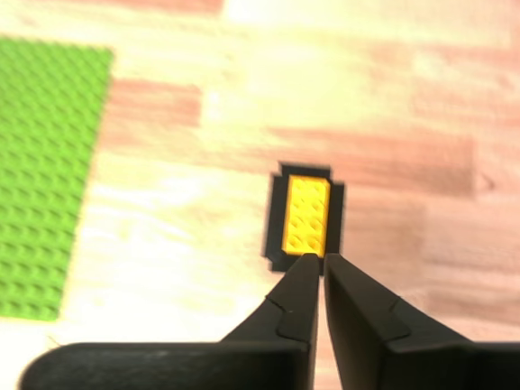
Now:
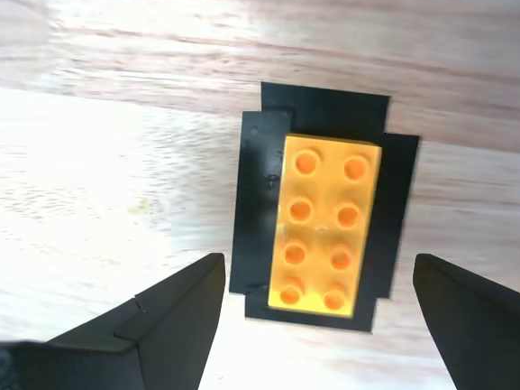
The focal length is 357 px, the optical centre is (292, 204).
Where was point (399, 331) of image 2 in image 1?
hidden
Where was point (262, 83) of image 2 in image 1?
[279, 161]
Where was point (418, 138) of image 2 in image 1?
[345, 183]
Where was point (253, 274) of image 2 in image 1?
[272, 247]
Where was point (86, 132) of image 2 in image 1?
[200, 179]
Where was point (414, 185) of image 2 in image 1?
[345, 202]
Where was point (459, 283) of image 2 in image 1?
on the gripper
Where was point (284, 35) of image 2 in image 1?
[288, 143]
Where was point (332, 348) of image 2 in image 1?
hidden
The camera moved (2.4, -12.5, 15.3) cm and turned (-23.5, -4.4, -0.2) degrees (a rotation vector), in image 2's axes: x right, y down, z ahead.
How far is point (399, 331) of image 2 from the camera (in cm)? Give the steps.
Match in image 1: hidden, so can't triangulate
Estimated depth ≈ 16.4 cm
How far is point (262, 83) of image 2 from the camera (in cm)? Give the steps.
Match in image 1: (279, 161)
Lens distortion: small
With the camera's turn undone = (279, 161) rotated by (23.5, 4.4, 0.2) degrees = (307, -5)
Shift in y = -5 − 83 = -88 px
Pixels from centre = -5 − 204 = -209 px
Depth = (focal length × move down − pixels from centre × move ahead) ÷ shift = (357 × (-12.5) − (-209) × 15.3) ÷ (-88) = (-4462.5 − (-3197.7)) ÷ (-88) = -1264.8 ÷ (-88) = 14.4 cm
